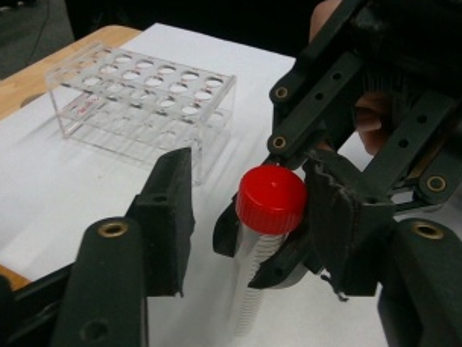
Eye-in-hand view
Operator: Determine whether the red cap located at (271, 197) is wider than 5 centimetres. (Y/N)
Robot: N
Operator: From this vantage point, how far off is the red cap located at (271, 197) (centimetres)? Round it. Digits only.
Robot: 10
